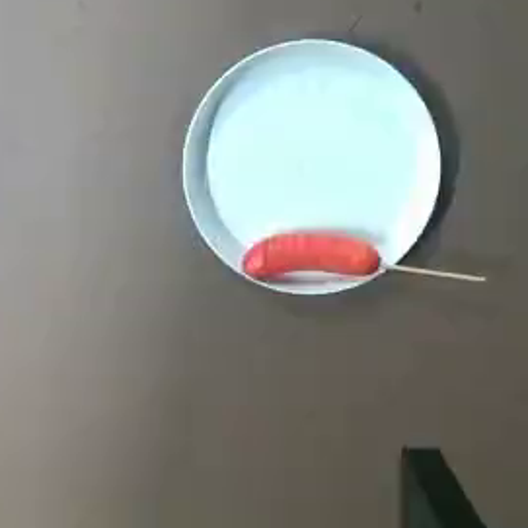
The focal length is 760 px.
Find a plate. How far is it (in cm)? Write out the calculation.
Location: (310, 137)
Edge pixels: (184, 163), (438, 144)
Apparent size = sqrt((438 - 184)^2 + (163 - 144)^2) = 255 px
Real size: about 18.2 cm
Depth = focal length * real size / apparent size = 760 * 18.2 / 255 = 54.2 cm
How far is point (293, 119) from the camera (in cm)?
54.8
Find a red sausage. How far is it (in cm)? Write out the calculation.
Location: (285, 254)
Edge pixels: (244, 257), (376, 252)
Apparent size = sqrt((376 - 244)^2 + (257 - 252)^2) = 132 px
Real size: about 9.4 cm
Depth = focal length * real size / apparent size = 760 * 9.4 / 132 = 54.1 cm
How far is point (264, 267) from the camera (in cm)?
54.3
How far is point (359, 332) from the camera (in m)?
0.575
